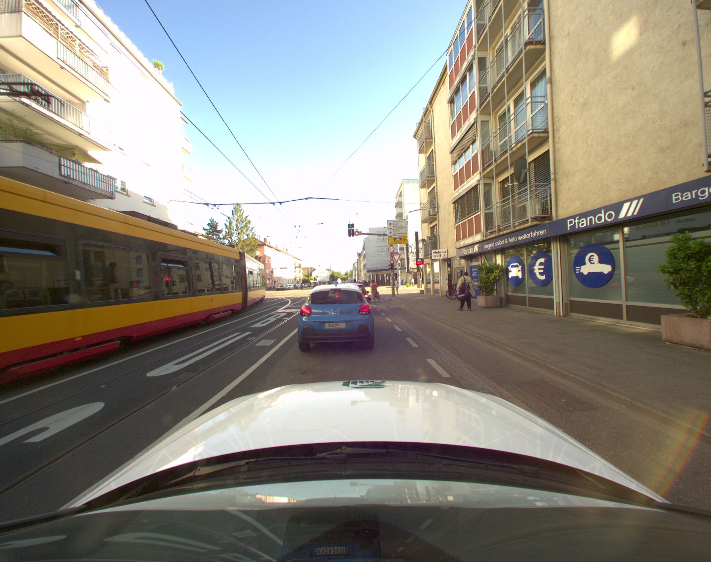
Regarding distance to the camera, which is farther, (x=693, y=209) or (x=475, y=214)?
(x=475, y=214)

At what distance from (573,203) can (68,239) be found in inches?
470

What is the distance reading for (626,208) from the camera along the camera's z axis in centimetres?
577

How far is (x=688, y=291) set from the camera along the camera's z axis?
458 cm

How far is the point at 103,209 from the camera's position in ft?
18.7

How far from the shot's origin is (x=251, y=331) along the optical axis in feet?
28.6

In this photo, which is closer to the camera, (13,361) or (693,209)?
(13,361)

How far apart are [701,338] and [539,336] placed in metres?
2.27

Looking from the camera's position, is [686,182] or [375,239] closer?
[686,182]

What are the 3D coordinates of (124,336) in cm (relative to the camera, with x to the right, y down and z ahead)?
(-540, 129, 609)

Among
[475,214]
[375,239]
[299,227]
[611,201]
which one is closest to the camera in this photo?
[611,201]

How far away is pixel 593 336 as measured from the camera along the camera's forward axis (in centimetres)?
563

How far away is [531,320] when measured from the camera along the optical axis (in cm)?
778

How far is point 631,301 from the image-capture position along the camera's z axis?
6271 mm

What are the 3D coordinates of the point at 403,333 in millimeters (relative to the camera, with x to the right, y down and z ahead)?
(1226, 1550, 7670)

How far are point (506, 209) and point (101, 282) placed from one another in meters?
11.9

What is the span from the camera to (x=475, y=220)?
12.3 metres

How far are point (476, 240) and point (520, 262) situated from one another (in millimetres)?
2413

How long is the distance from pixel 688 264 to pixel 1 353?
35.6 feet

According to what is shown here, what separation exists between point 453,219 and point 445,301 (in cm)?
453

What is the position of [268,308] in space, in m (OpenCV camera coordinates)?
(-5.62, 1.75, 16.26)

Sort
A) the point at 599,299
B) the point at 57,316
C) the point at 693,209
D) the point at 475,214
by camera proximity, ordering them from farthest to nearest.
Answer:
the point at 475,214 → the point at 599,299 → the point at 693,209 → the point at 57,316

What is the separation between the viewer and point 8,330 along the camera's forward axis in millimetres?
3939
